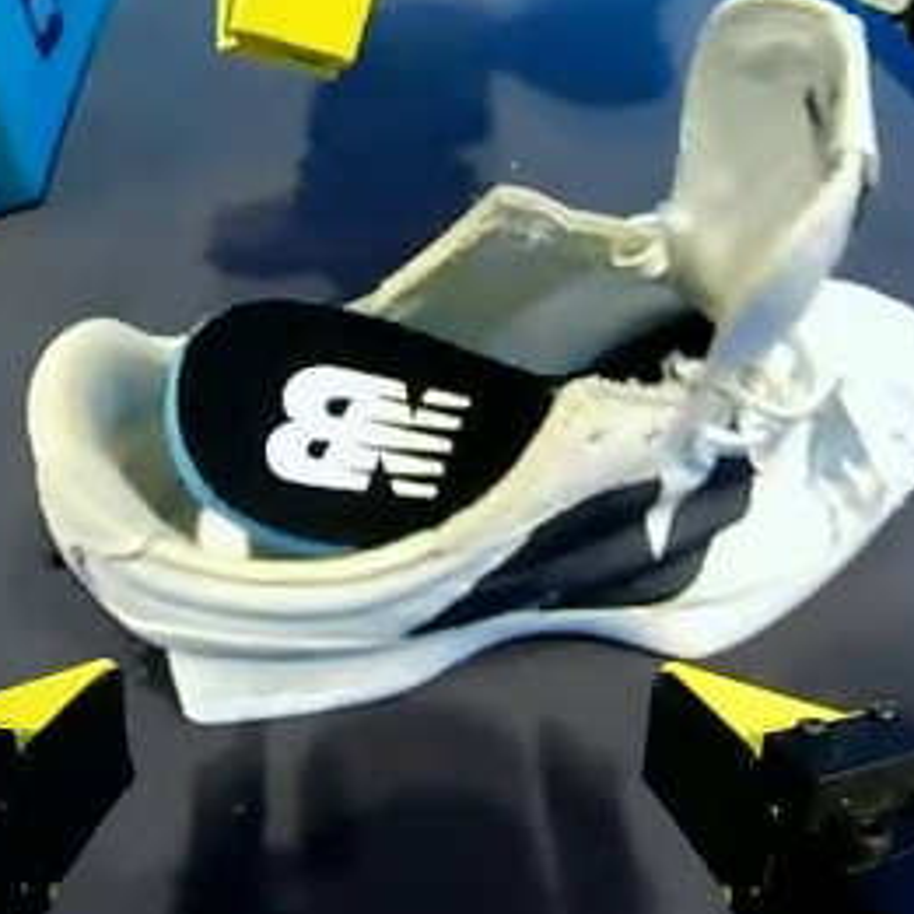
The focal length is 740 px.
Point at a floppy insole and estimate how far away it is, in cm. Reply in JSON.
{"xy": [323, 428], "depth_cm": 15.7}
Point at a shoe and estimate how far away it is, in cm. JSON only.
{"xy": [667, 509], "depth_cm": 17.2}
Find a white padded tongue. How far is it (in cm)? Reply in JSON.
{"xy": [775, 169], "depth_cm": 13.8}
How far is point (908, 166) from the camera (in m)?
0.352
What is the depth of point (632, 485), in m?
0.156
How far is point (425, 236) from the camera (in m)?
0.320
